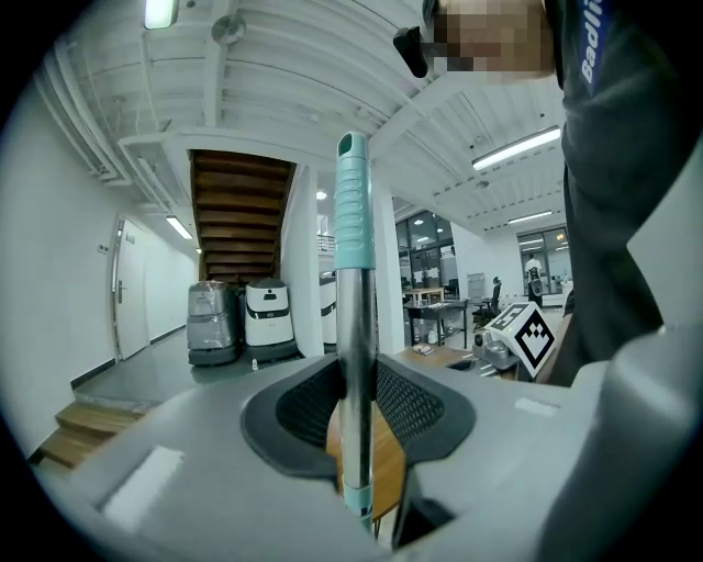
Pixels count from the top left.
<question>Which is closer to where the photo was taken from, the pole near (355, 328) or the spot at (477, 228)?</question>
<answer>the pole near (355, 328)</answer>
<question>Which is closer to where the photo was taken from, the spot at (447, 334) or the spot at (233, 168)?</question>
<answer>the spot at (233, 168)</answer>
<question>Which is closer to where the photo was taken from, the spot at (402, 374) or the spot at (245, 353)?</question>
<answer>the spot at (402, 374)</answer>
<question>Which is closer to where the photo was taken from, the spot at (309, 128) or the spot at (272, 197)?</question>
<answer>the spot at (309, 128)</answer>
<question>Estimate the distance that separates the spot at (272, 197) and the pole near (355, 328).</question>
<answer>2.54 m</answer>
